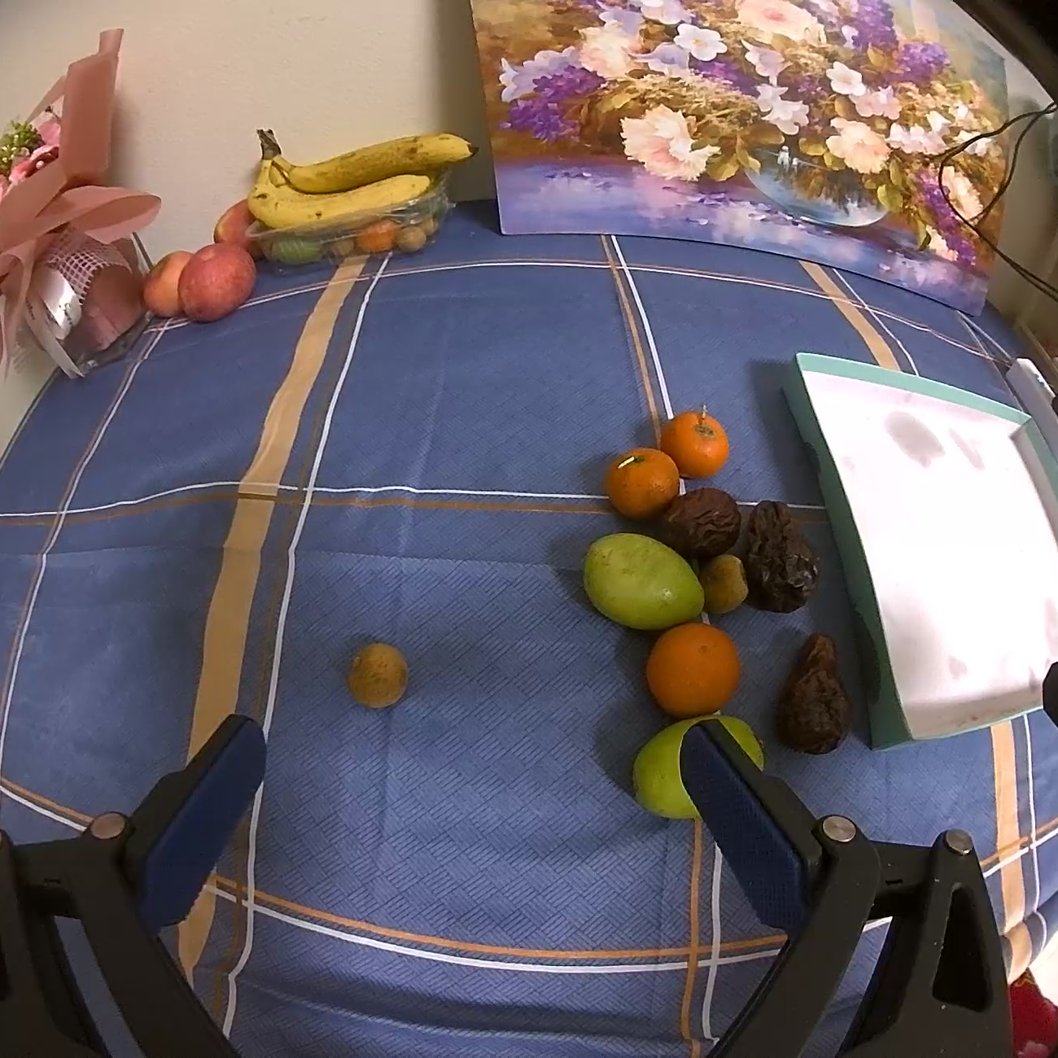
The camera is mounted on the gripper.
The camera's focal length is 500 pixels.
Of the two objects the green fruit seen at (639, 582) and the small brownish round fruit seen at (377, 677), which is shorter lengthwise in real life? the small brownish round fruit
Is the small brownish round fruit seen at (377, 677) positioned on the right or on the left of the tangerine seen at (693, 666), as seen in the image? left
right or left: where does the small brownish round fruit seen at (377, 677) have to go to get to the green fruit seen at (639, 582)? right
